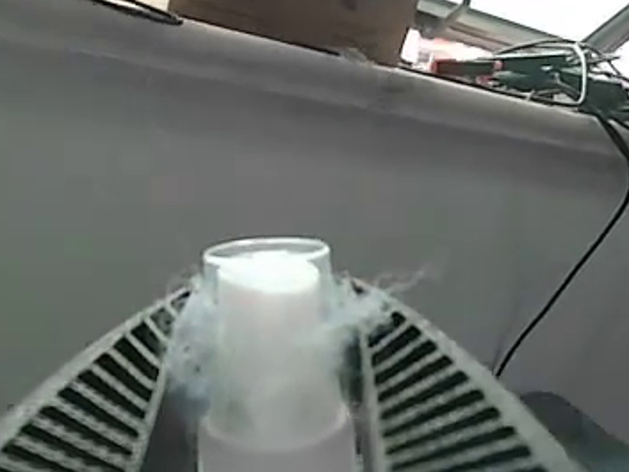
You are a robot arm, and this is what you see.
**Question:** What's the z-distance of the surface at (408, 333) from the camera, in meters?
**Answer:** ~0.119 m

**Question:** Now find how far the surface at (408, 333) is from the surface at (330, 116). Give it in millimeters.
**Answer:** ~414 mm

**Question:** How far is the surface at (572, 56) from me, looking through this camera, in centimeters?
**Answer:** ~66.8 cm

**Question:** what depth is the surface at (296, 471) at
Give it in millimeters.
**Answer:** ~122 mm

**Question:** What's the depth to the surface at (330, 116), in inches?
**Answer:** ~20.6 in

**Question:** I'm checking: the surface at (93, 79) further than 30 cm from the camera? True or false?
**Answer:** true

